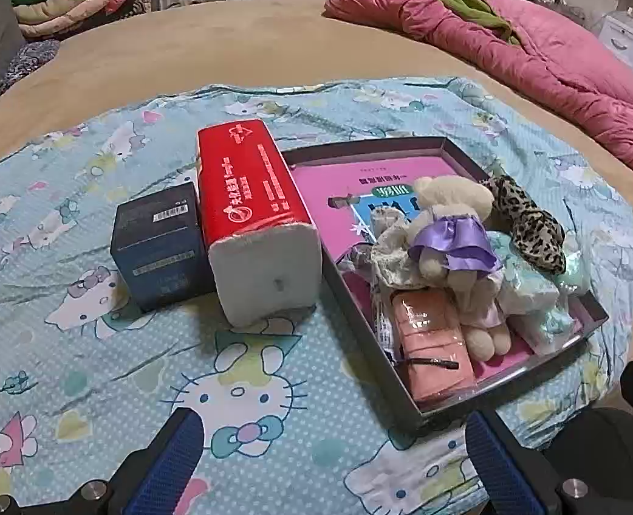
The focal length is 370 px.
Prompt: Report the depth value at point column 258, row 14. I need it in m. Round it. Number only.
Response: 1.11

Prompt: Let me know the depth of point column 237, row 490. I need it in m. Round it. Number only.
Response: 0.20

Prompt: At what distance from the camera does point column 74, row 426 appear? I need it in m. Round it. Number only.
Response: 0.22

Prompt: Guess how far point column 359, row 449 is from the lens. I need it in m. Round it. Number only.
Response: 0.22

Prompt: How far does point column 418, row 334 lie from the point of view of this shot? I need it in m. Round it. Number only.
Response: 0.23

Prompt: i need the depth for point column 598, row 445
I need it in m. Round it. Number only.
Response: 0.21

